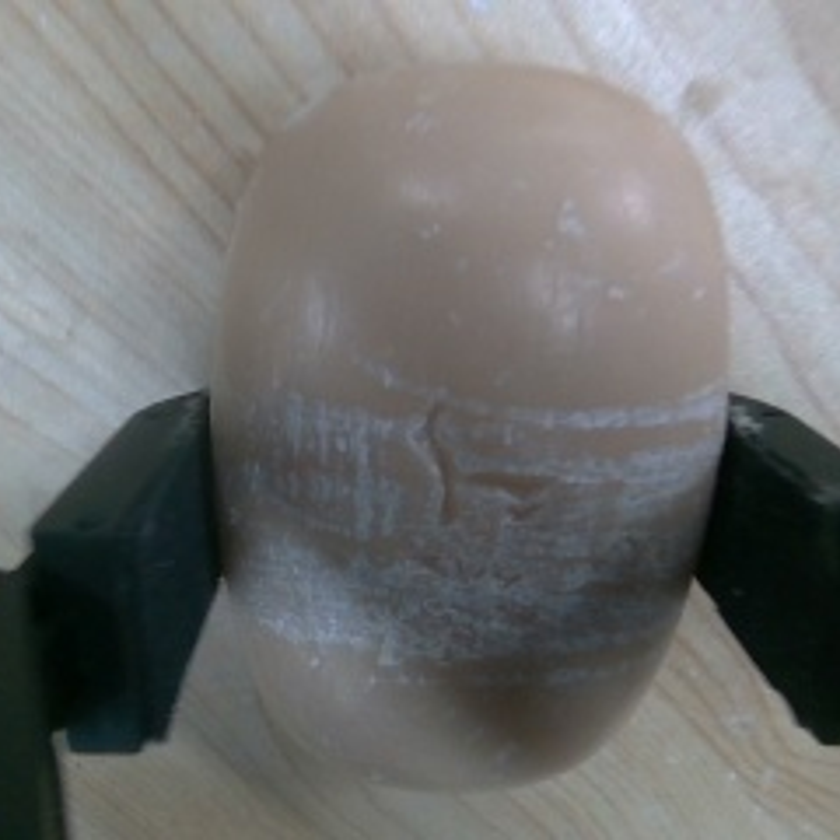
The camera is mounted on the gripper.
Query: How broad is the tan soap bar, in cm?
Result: Approx. 5.4 cm.
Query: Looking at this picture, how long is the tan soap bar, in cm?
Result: Approx. 7.6 cm.
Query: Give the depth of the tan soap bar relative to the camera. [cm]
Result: Approx. 7.0 cm.
